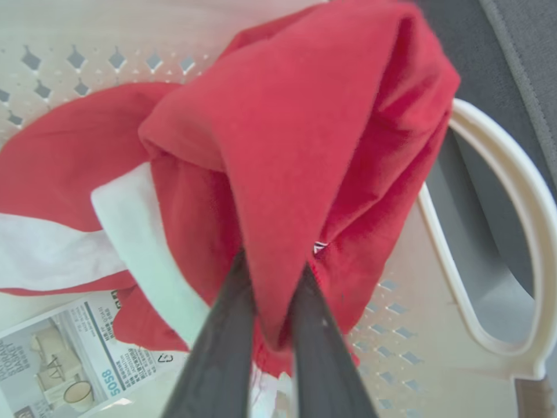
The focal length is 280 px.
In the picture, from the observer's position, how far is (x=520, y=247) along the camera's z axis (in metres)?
0.297

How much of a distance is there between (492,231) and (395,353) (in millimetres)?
265

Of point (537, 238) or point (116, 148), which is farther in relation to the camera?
point (116, 148)

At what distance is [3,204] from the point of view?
12.1cm

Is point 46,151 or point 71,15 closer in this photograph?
point 71,15

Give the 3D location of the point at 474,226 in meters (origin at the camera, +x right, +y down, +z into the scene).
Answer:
(0.242, 0.021, 0.349)

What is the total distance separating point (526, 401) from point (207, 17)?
18.8 cm

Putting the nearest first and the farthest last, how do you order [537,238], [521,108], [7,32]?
[7,32] < [537,238] < [521,108]

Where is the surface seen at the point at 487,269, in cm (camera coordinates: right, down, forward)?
(27.4, 7.9, 36.7)

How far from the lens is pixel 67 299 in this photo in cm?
15.0

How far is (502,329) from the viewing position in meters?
0.392

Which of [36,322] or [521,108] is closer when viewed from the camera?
[36,322]

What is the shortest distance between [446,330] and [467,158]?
0.261m

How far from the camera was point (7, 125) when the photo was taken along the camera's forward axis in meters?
0.107

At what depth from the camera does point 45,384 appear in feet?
0.449

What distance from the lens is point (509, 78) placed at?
25.4 centimetres

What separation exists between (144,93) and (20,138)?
58 millimetres

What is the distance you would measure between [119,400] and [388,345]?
156 millimetres

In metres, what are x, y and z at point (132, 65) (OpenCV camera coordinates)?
(-0.056, -0.055, 0.107)

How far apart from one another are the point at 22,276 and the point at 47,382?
63mm

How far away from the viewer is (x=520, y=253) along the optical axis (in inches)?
11.79

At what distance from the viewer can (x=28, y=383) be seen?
0.133 meters

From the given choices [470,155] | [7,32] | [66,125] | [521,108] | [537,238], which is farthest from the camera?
[470,155]
